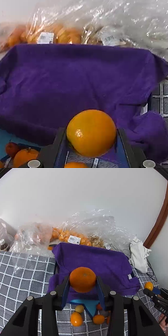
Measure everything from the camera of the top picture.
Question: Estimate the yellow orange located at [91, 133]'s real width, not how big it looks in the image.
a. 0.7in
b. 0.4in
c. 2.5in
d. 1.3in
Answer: d.

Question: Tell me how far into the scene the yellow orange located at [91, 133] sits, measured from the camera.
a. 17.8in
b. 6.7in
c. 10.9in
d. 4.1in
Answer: d.

